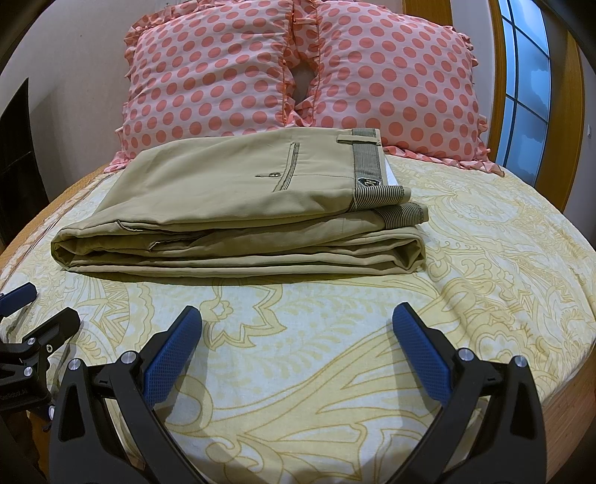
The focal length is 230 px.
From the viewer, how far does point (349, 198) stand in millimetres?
123

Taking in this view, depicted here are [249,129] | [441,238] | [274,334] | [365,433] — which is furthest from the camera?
[249,129]

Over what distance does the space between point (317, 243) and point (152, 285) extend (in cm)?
11.2

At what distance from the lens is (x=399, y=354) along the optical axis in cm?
9.6

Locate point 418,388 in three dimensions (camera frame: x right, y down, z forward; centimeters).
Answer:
(5.5, 6.6, 8.1)

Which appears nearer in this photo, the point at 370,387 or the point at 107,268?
the point at 370,387

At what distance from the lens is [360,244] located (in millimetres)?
129

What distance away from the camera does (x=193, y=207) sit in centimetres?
12.6

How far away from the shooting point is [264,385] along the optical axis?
3.42 inches

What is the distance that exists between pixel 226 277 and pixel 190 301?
0.027 m

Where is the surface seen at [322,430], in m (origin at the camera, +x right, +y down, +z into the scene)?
(0.009, 0.076, 0.071)

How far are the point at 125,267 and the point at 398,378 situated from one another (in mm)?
181

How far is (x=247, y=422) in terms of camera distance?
7.3 cm

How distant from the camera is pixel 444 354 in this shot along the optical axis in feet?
0.206

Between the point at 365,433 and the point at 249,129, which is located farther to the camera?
the point at 249,129

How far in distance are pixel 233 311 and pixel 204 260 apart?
35 millimetres

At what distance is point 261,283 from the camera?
0.432 feet

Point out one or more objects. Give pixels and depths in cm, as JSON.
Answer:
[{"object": "pants", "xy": [231, 208], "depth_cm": 11.9}]
